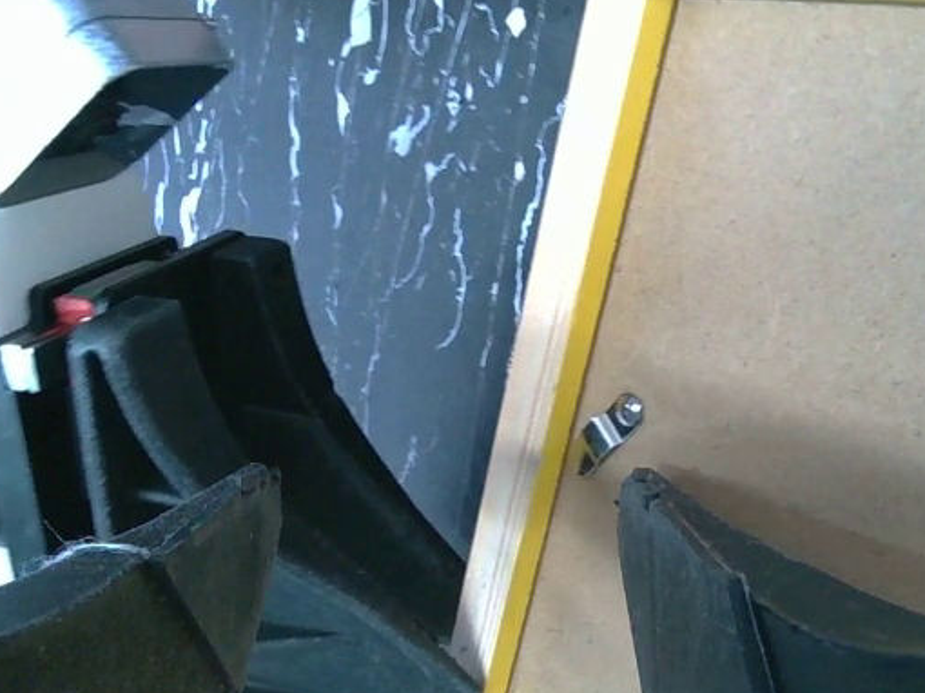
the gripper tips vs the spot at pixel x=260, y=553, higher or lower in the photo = higher
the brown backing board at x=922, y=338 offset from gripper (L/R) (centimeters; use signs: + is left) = -7
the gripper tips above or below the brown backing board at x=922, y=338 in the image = below
